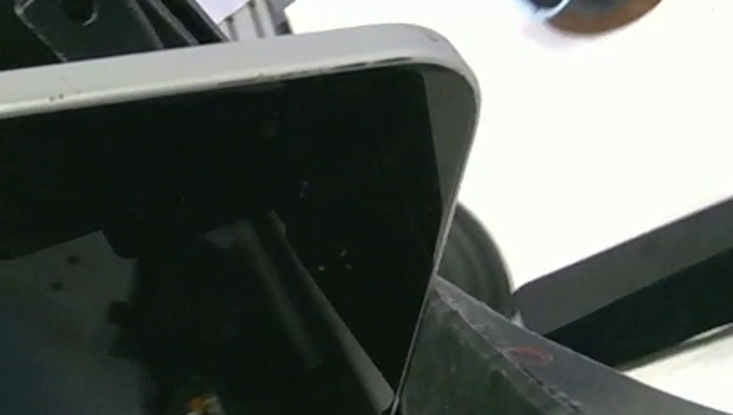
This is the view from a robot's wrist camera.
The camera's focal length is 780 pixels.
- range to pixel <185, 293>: 11 cm.
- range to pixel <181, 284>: 11 cm.
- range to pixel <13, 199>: 9 cm.
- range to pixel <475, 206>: 56 cm.
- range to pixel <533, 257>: 52 cm.
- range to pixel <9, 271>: 9 cm.
